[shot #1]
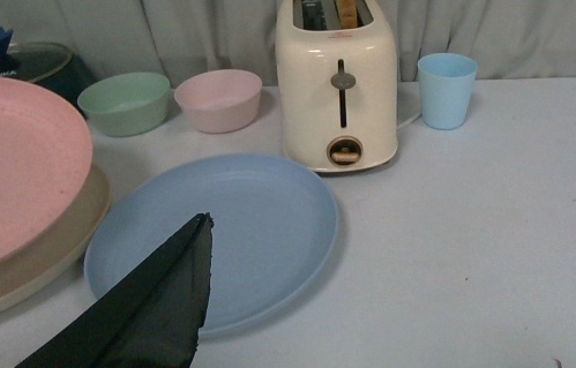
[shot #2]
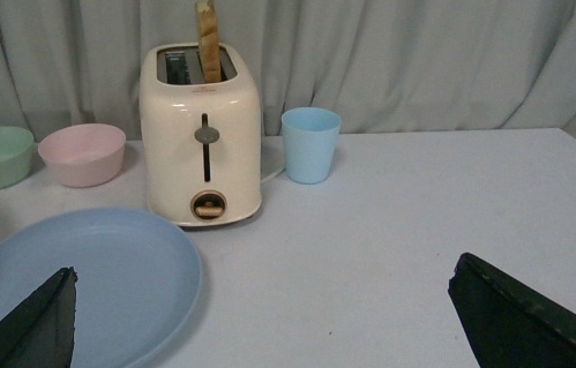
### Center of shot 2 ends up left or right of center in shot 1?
Right

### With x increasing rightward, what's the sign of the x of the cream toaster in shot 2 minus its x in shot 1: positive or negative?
Negative

